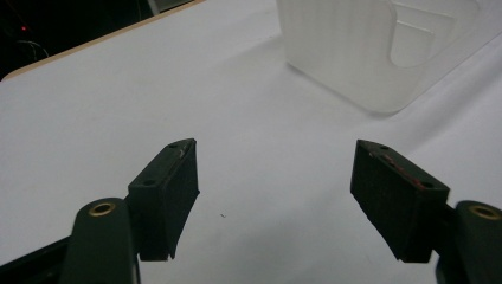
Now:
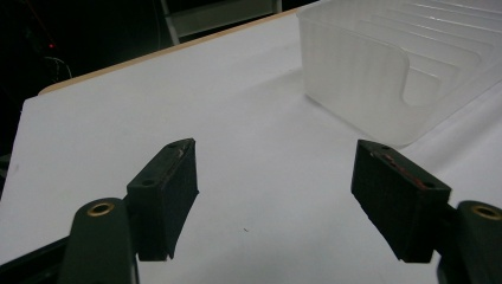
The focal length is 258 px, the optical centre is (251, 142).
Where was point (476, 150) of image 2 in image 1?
[472, 113]
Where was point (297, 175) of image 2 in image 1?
[279, 153]
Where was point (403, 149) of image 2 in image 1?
[392, 116]
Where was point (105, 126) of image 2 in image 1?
[73, 112]
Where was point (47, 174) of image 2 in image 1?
[11, 169]
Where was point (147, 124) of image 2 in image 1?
[117, 107]
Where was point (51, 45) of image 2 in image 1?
[24, 27]
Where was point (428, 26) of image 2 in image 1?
out of view
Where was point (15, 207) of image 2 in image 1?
out of view
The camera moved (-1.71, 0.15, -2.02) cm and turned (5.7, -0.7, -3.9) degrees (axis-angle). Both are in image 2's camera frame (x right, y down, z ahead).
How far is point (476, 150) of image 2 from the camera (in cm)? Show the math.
Match in image 1: (472, 113)
Lens distortion: small
With the camera's turn undone = (472, 113) rotated by (-5.7, 0.7, 3.9) degrees = (477, 154)
Shift in y = 154 − 150 = 4 px, too small to triangulate
Depth by eye ≈ 22.1 cm
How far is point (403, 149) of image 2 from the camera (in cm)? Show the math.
Match in image 1: (392, 116)
Lens distortion: small
With the camera's turn undone = (392, 116) rotated by (-5.7, 0.7, 3.9) degrees = (396, 151)
Shift in x = 396 − 403 = -7 px, too small to triangulate
Depth by eye ≈ 23.1 cm
